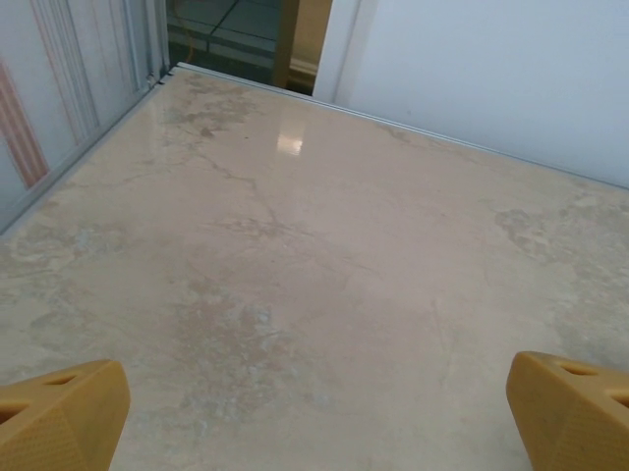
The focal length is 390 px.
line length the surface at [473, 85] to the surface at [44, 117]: 22.3 inches.
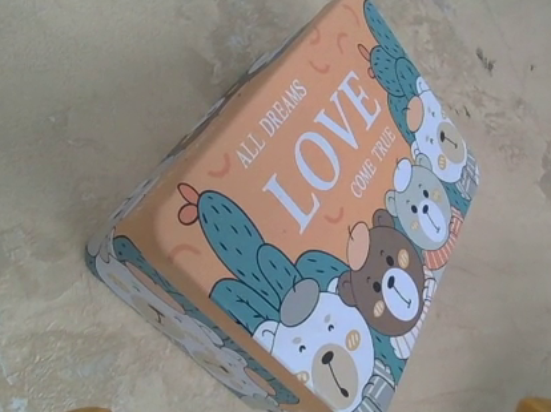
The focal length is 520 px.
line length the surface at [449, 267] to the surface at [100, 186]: 10.4 inches.
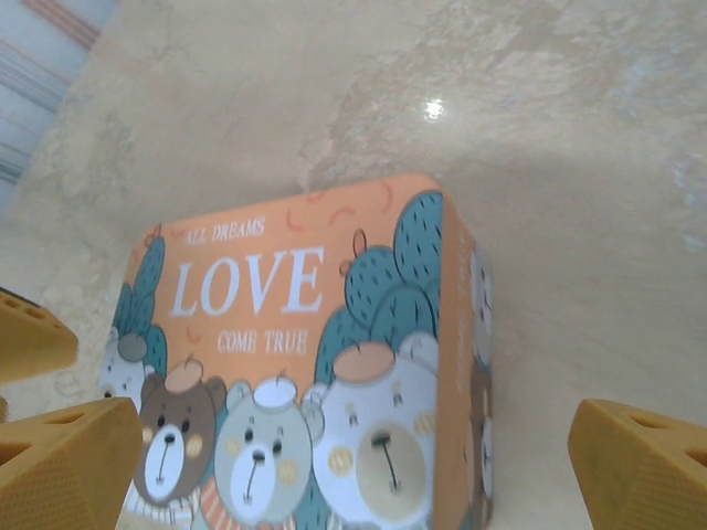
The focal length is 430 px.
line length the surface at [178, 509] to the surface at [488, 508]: 4.6 inches.
